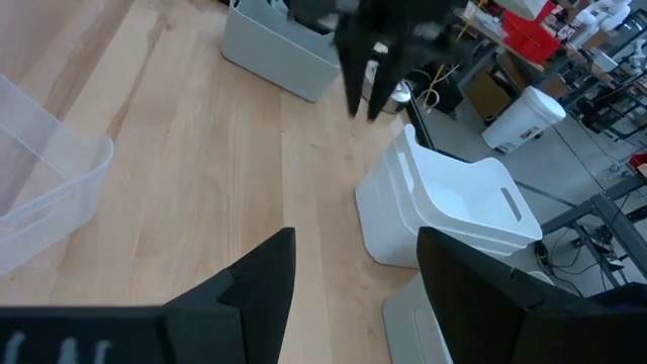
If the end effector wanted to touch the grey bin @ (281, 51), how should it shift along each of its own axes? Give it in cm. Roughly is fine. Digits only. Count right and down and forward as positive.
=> [-7, -7, 43]
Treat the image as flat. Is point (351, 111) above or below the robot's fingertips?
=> Above.
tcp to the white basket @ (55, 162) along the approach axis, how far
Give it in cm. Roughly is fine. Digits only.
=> 18
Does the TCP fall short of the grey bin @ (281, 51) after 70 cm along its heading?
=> No.
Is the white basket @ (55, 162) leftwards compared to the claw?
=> Yes.
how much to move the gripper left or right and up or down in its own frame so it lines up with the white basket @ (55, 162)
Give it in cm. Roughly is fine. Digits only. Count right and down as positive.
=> [-25, 3]
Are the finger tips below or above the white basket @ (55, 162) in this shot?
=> Below.
